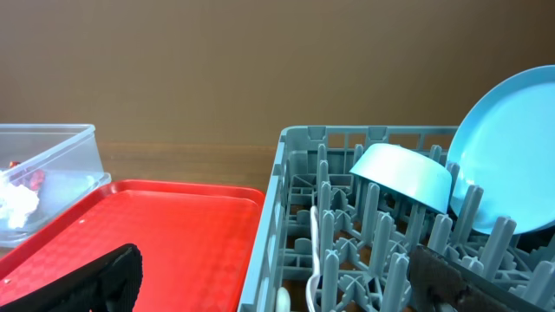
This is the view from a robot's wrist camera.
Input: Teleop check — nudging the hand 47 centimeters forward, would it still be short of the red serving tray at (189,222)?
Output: No
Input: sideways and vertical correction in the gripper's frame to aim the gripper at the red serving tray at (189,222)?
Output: 12.7 centimeters left and 18.9 centimeters down
